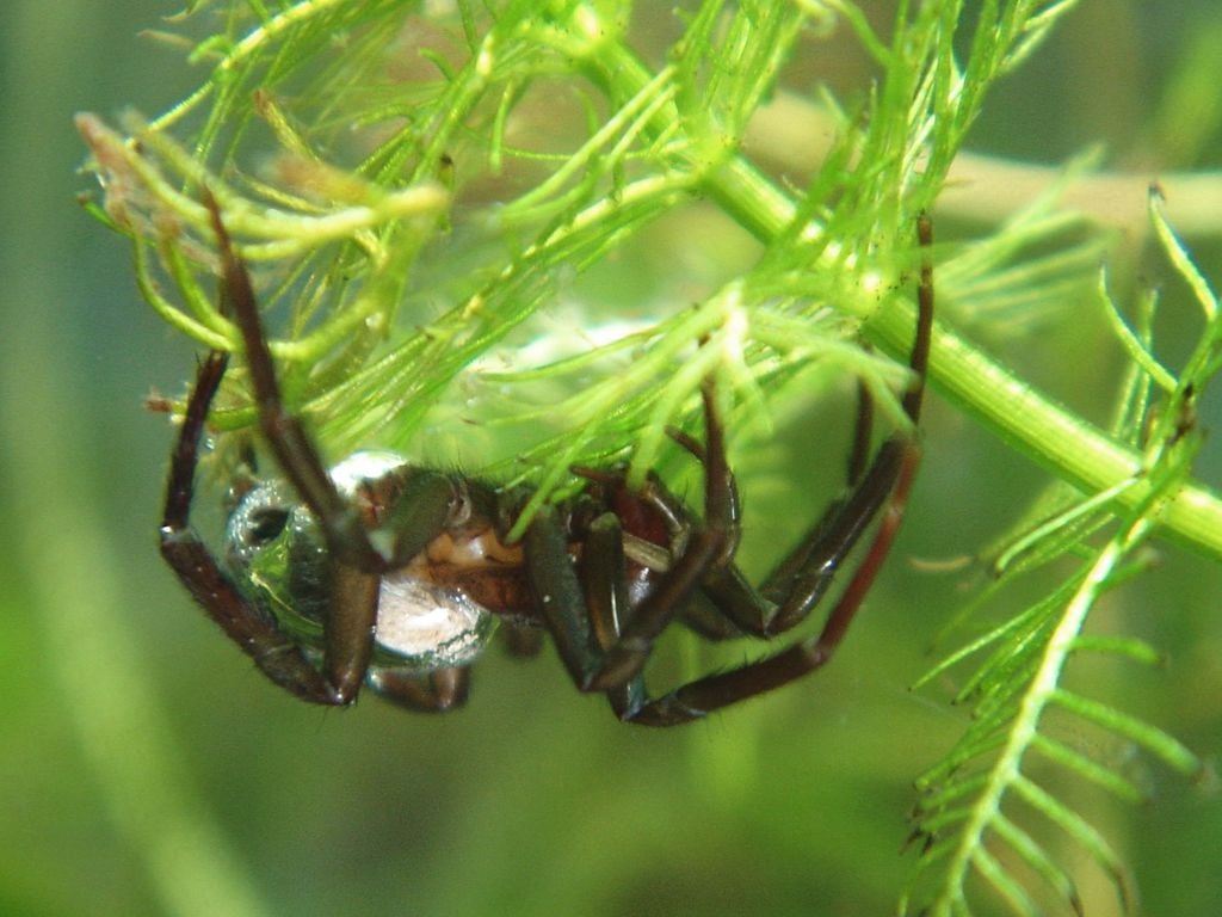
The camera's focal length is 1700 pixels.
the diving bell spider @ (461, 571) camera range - 5 centimeters
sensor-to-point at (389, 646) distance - 5 centimeters
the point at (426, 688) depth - 5 centimeters
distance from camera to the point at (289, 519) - 5 centimeters
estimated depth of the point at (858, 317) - 4 centimeters
